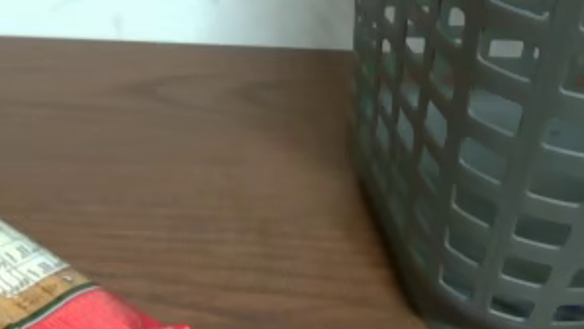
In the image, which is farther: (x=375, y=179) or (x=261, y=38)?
(x=261, y=38)

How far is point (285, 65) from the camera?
0.597 metres

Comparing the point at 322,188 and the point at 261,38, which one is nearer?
the point at 322,188

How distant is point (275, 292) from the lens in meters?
0.347

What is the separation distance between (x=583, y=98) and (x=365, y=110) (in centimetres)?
19.6

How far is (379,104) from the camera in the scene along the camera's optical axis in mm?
357

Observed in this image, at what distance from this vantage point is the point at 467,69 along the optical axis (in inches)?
9.27

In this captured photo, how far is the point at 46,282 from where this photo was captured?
0.971ft

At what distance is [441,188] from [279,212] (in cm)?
15.2

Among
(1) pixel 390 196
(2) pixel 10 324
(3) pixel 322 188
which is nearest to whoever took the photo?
(2) pixel 10 324

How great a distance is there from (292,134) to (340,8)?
0.612 feet

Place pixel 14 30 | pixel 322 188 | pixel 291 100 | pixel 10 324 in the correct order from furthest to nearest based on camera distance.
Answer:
pixel 14 30
pixel 291 100
pixel 322 188
pixel 10 324

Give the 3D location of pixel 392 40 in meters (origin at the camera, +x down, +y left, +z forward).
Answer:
(-0.063, -0.051, 0.319)

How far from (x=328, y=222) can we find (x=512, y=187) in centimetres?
18.2

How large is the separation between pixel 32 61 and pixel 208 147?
0.206m

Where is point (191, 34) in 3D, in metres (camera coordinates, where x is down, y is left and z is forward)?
(-0.127, 0.098, 0.615)

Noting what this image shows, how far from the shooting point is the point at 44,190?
40.2 centimetres

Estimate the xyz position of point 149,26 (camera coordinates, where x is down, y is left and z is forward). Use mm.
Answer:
(-133, 136, 606)

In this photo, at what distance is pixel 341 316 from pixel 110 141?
0.219 metres

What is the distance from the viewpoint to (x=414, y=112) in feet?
0.969

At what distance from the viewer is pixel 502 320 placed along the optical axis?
283 millimetres

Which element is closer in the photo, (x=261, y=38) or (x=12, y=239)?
(x=12, y=239)

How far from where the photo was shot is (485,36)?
224 mm
